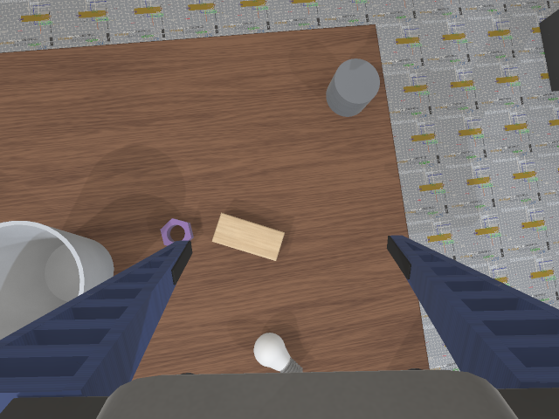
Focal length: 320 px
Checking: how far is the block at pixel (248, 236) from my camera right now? roughly 0.305 metres
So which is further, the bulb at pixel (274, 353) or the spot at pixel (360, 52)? the spot at pixel (360, 52)
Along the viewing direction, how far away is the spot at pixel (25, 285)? roughly 0.279 metres
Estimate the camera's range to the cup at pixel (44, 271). roughly 0.301 metres
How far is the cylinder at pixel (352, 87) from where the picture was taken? roughly 0.307 metres
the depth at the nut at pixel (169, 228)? roughly 0.305 metres
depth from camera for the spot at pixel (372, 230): roughly 0.335 metres
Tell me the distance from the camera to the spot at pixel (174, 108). roughly 0.326 metres
